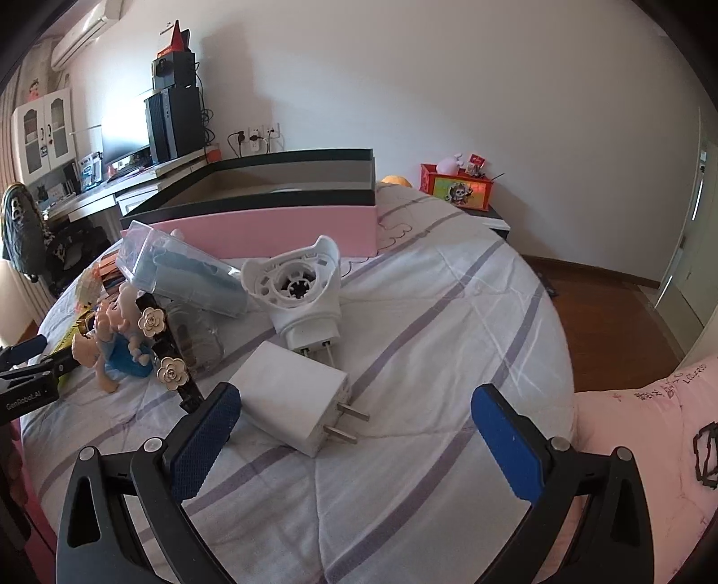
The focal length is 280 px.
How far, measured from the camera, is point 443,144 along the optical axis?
3.813ft

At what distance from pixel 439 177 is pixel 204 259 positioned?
1.199m

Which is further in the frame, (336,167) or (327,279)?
(336,167)

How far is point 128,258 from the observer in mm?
119

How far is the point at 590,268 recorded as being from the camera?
4.923 feet

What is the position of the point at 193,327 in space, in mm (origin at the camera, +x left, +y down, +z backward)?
(101, 13, -153)

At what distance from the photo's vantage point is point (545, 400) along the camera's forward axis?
118 millimetres

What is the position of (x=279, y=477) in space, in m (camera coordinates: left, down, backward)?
(0.031, 0.071, -0.097)

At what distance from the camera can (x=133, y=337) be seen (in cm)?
12.7

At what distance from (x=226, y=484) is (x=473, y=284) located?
0.203m

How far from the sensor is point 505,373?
133mm

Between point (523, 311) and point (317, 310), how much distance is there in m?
0.144

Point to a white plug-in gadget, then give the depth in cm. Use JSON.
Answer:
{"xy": [301, 287], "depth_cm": 15.5}

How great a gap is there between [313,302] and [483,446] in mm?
109

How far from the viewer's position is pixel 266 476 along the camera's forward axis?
97 millimetres

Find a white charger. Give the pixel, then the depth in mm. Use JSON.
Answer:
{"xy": [291, 399], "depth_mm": 106}

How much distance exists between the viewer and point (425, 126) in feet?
3.640

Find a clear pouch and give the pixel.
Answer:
[180, 274]

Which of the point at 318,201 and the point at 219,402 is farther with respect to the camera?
the point at 318,201

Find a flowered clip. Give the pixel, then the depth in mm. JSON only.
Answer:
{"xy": [165, 355], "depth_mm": 109}

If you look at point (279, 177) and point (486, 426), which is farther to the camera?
point (279, 177)
